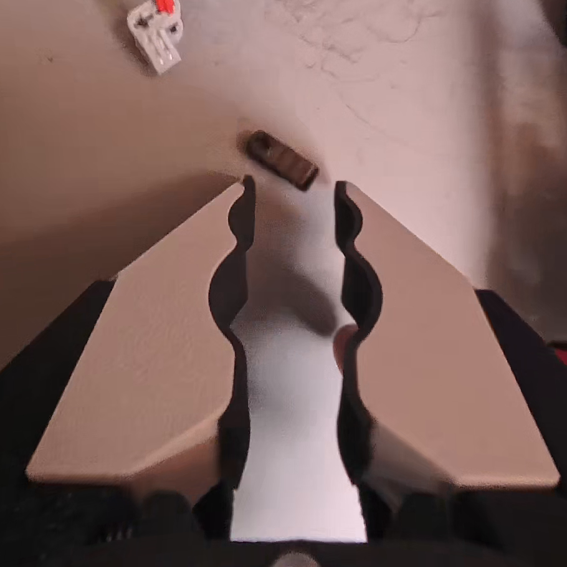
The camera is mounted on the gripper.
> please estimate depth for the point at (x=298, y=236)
roughly 157mm
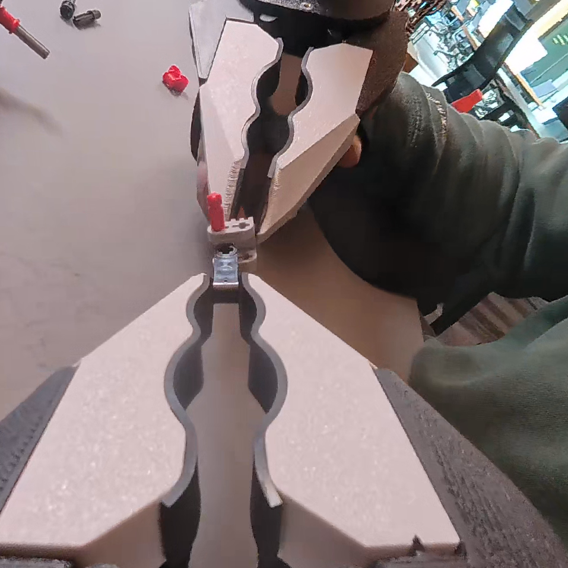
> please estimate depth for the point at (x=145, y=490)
roughly 67mm
